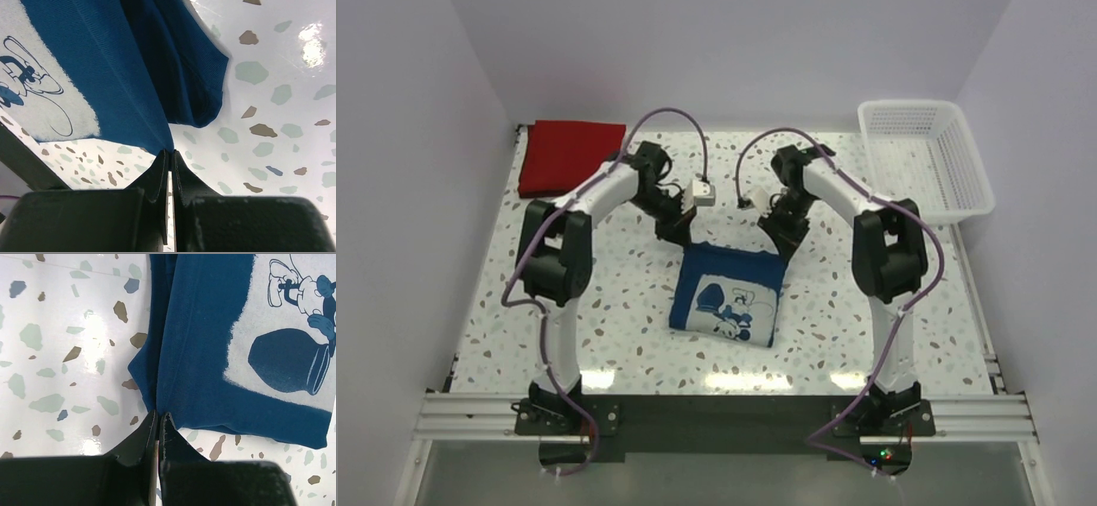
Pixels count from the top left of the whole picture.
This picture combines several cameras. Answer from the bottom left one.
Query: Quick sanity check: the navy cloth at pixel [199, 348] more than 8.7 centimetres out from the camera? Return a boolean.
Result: True
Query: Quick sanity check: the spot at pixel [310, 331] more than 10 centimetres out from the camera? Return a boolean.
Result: True
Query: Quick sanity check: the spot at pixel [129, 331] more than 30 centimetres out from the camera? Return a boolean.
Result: False
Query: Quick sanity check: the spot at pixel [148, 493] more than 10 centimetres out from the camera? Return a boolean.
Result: False
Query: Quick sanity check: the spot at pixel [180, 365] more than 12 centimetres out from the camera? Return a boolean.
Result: True
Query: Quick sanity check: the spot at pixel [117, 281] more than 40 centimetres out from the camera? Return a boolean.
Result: False
